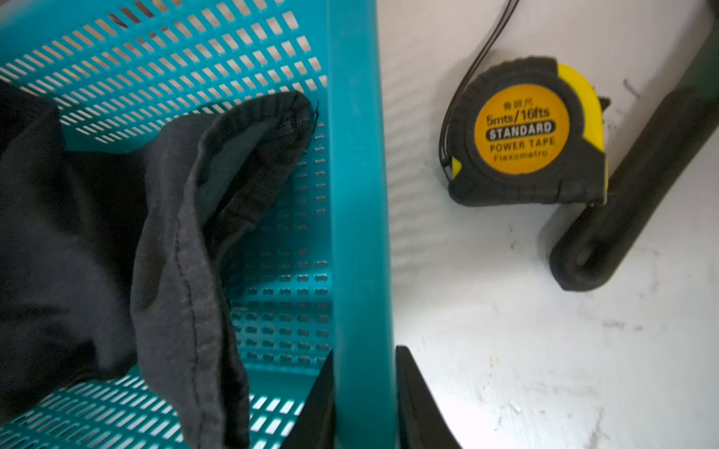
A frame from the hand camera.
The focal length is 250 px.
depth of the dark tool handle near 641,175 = 0.13 metres
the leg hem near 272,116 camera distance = 0.17 metres
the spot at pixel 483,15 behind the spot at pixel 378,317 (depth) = 0.10 metres
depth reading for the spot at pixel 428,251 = 0.16 metres
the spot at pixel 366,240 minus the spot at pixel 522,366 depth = -0.08 metres
